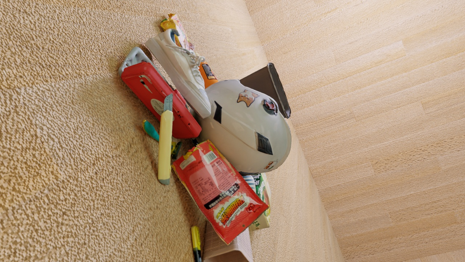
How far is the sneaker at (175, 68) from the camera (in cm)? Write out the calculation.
Edge pixels: (155, 36), (210, 113)
Actual size parallel to the image plane ≈ 21.7 cm
Apparent size = √((210 - 155)² + (113 - 36)²) = 95 px
Focal length ≈ 330 px
Depth = focal length × actual size / apparent size = 330 × 21.7 / 95 = 75.4 cm
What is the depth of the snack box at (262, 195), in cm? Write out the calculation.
Edge pixels: (262, 173), (259, 229)
Actual size parallel to the image plane ≈ 18.1 cm
Apparent size = √((262 - 259)² + (229 - 173)²) = 56 px
Depth = focal length × actual size / apparent size = 330 × 18.1 / 56 = 106.7 cm
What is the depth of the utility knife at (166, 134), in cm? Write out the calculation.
Edge pixels: (168, 95), (164, 184)
Actual size parallel to the image plane ≈ 17.3 cm
Apparent size = √((168 - 164)² + (184 - 95)²) = 89 px
Depth = focal length × actual size / apparent size = 330 × 17.3 / 89 = 64.1 cm
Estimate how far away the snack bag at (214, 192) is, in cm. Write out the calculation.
Edge pixels: (182, 155), (246, 228)
Actual size parallel to the image plane ≈ 21.0 cm
Apparent size = √((246 - 182)² + (228 - 155)²) = 97 px
Depth = focal length × actual size / apparent size = 330 × 21.0 / 97 = 71.4 cm
